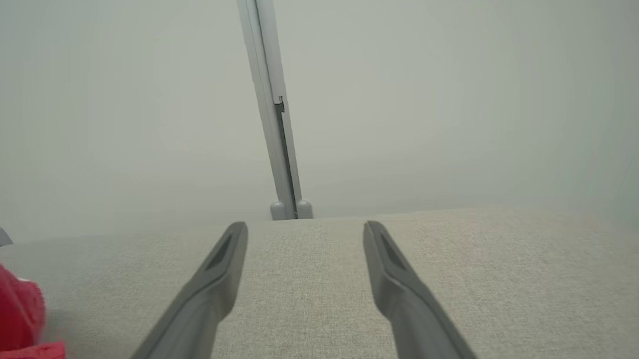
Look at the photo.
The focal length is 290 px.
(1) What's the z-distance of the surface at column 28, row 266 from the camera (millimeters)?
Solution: 384 millimeters.
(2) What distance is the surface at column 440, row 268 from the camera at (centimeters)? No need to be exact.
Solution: 30 centimeters.
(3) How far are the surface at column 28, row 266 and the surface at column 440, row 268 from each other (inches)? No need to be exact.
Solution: 22 inches.
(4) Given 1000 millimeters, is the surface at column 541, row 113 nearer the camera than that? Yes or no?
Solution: Yes.
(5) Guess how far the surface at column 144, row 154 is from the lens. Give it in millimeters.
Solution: 728 millimeters.
